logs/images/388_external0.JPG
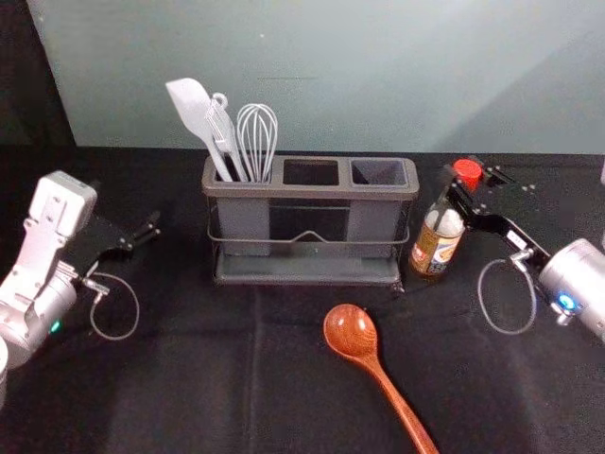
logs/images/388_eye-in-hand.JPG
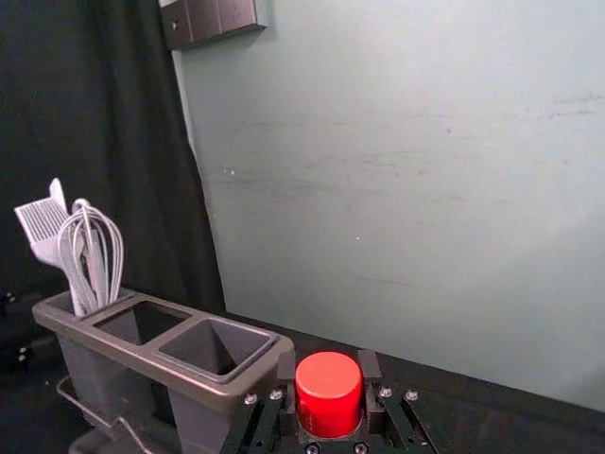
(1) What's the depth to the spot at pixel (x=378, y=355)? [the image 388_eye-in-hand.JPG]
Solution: 459 millimeters
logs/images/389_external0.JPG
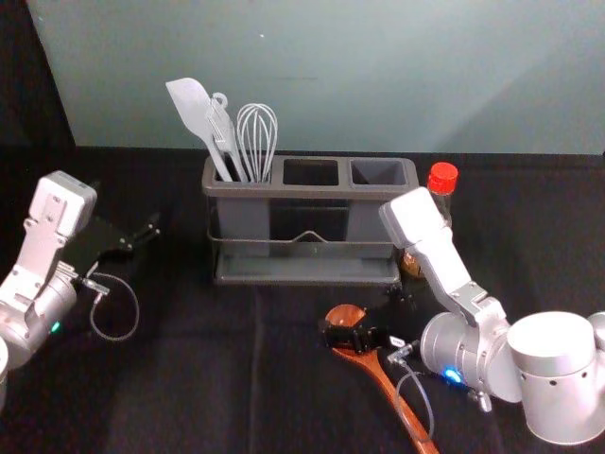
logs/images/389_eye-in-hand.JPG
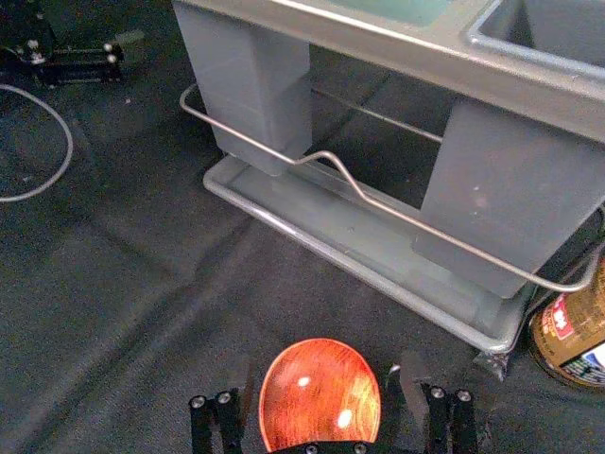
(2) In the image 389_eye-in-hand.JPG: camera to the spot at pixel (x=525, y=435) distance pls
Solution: 203 millimeters
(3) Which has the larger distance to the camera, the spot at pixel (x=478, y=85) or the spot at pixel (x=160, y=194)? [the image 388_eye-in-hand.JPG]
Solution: The spot at pixel (x=160, y=194)
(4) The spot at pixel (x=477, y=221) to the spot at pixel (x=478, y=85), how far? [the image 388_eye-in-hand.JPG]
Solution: 223 millimeters
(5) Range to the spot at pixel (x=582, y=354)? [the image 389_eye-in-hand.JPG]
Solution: 181 millimeters
